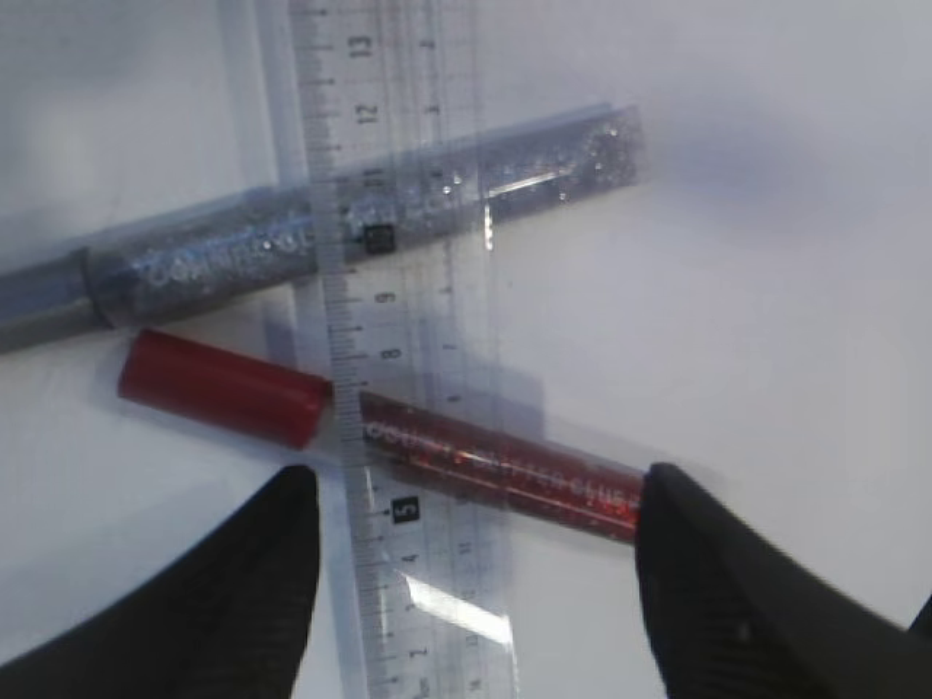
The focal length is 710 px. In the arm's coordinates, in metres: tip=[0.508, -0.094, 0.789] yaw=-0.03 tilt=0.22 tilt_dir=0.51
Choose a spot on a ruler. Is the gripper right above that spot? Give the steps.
Ruler: pixel (386, 79)
Going straight down, the gripper lands at: (462, 470)
Gap right in the image ≈ -0.012 m
Gap up in the image ≈ 0.072 m
Image right, in the arm's axes = (cos(yaw), sin(yaw)) = (cos(-0.03), sin(-0.03)) = (1.000, -0.030)
Image up, in the arm's axes = (-sin(yaw), cos(yaw)) = (0.030, 1.000)
Move = gap right × image right + gap up × image up = -0.012 × (1.000, -0.030) + 0.072 × (0.030, 1.000) = (-0.010, 0.072) m
New position = tip + move = (0.508, -0.094) + (-0.010, 0.072) = (0.498, -0.022) m
Length of the move = √((-0.010)² + 0.072²) = 0.073 m
Lined up (within 0.02 m)? 0.073 ≥ 0.02, so no
